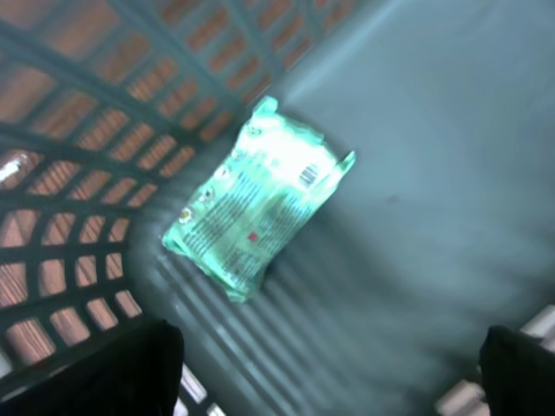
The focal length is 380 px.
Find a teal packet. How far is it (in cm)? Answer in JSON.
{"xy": [274, 180], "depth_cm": 24.9}
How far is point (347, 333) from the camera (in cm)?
26.1
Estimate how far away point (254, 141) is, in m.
0.253
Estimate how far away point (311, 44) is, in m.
0.252
